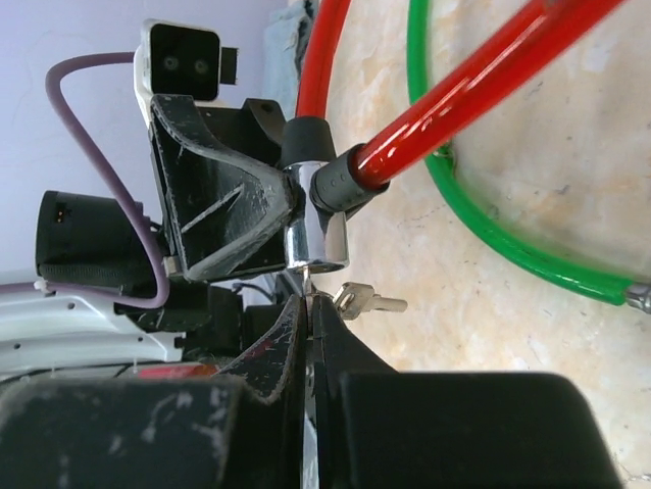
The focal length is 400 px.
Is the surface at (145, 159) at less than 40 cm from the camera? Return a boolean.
false
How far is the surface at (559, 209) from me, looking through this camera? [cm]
18.3
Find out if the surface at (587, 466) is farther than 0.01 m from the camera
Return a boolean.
true
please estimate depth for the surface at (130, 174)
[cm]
67.9
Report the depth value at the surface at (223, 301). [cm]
47.8
